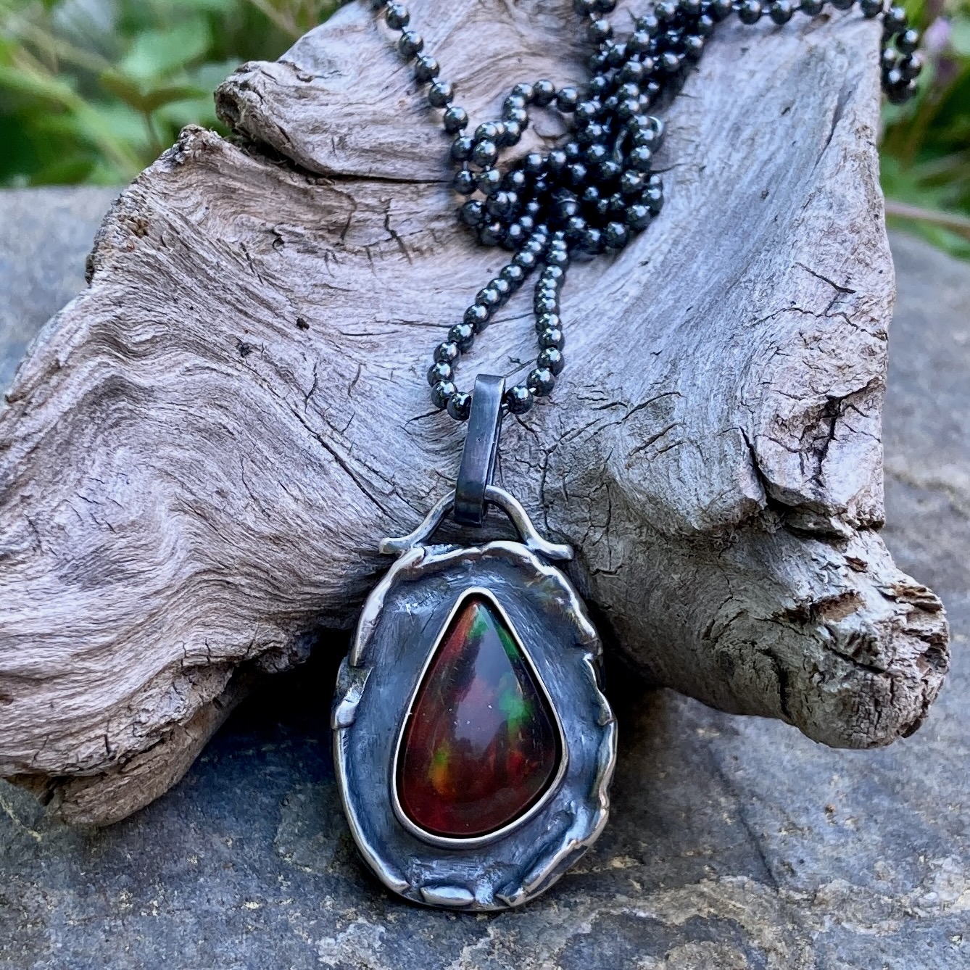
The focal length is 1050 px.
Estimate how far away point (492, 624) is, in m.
0.100
